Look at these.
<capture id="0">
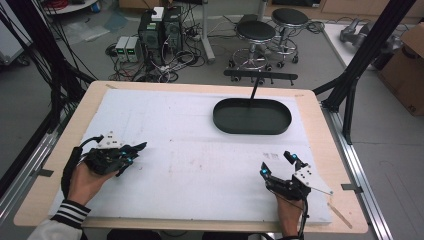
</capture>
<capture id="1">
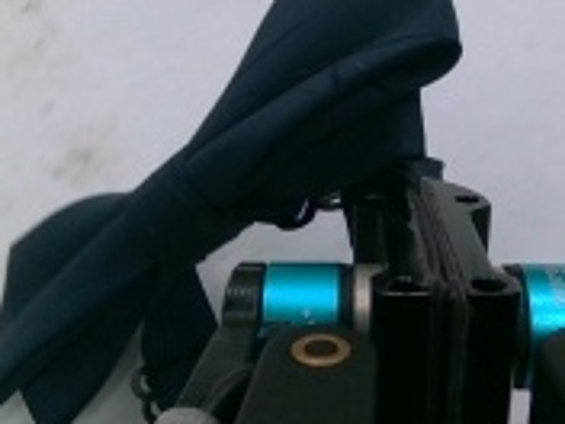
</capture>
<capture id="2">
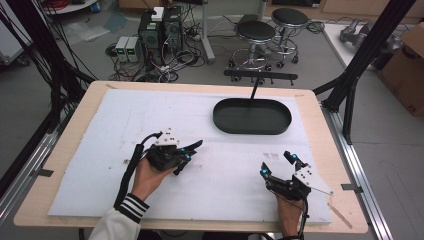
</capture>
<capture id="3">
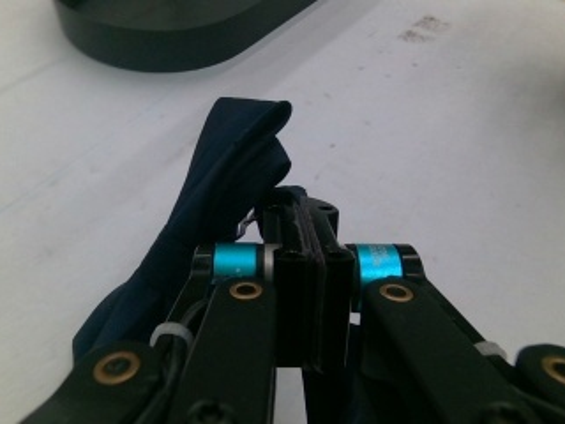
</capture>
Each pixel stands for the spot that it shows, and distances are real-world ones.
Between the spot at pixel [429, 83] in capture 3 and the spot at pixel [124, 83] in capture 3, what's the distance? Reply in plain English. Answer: In the real scene, the spot at pixel [429, 83] in capture 3 and the spot at pixel [124, 83] in capture 3 are separated by 20.5 cm, point to point.
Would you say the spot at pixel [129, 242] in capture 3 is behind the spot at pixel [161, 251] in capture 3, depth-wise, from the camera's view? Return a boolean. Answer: True
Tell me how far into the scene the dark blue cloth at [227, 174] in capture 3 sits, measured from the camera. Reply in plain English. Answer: The depth at the dark blue cloth at [227, 174] in capture 3 is 10.1 cm.
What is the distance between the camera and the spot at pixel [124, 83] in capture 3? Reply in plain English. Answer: The distance from the camera to the spot at pixel [124, 83] in capture 3 is 23.6 cm.
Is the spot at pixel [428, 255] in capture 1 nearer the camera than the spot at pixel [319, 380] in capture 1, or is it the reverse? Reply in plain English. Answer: Between the spot at pixel [428, 255] in capture 1 and the spot at pixel [319, 380] in capture 1, the one more in the foreground is the spot at pixel [319, 380] in capture 1.
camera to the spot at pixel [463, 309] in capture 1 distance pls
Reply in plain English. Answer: The distance from the camera to the spot at pixel [463, 309] in capture 1 is 7.8 cm.
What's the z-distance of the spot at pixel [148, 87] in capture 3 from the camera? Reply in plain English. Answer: As far as I can tell, the spot at pixel [148, 87] in capture 3 is 23.7 cm from the camera.
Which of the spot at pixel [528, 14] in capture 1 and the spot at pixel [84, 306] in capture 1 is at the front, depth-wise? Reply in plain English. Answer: Comparing how far the spot at pixel [528, 14] in capture 1 and the spot at pixel [84, 306] in capture 1 are from the camera, the nearer is the spot at pixel [84, 306] in capture 1.
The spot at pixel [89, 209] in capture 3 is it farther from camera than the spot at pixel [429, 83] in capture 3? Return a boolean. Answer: False
